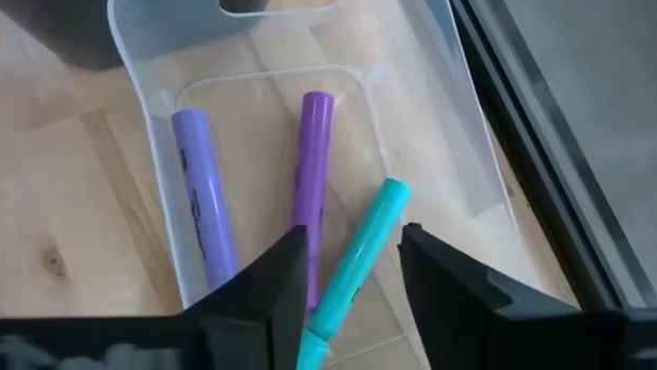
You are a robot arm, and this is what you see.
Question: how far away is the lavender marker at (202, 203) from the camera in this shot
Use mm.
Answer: Roughly 180 mm from the viewpoint.

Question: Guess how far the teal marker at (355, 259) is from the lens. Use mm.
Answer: I'd estimate 196 mm.

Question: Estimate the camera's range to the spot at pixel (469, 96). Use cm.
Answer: It's 26.0 cm away.

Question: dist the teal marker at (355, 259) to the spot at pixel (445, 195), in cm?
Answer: Estimated: 8.6 cm.

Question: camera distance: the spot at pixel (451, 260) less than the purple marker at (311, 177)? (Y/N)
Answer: Y

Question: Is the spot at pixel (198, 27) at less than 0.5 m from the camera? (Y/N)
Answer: Y

